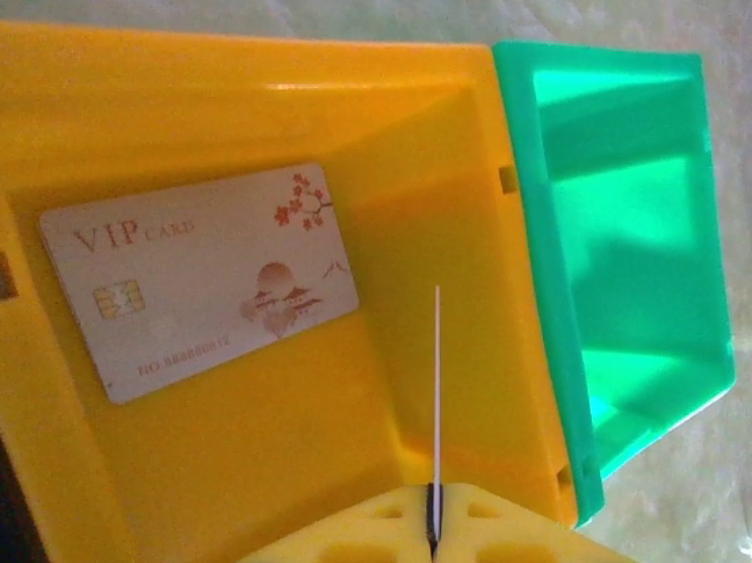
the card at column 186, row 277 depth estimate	16 cm.
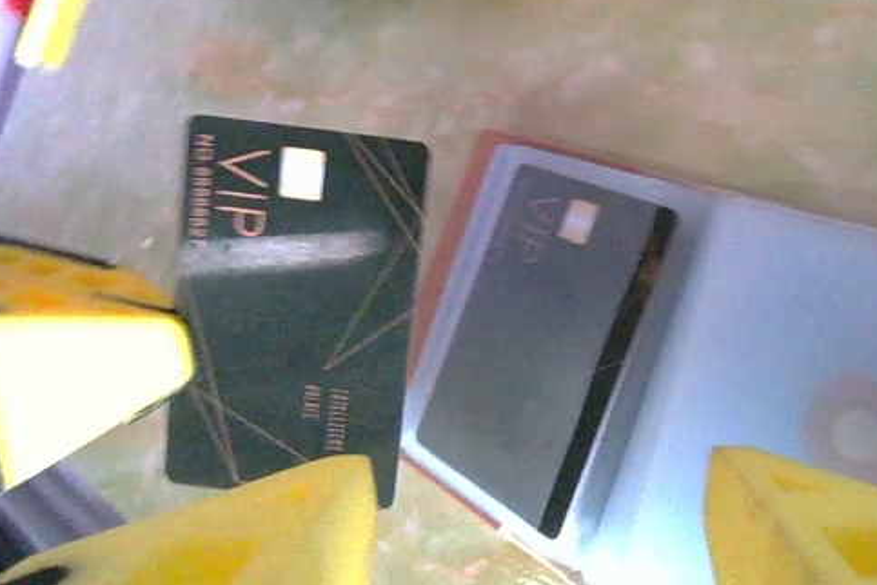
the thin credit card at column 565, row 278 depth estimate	19 cm.
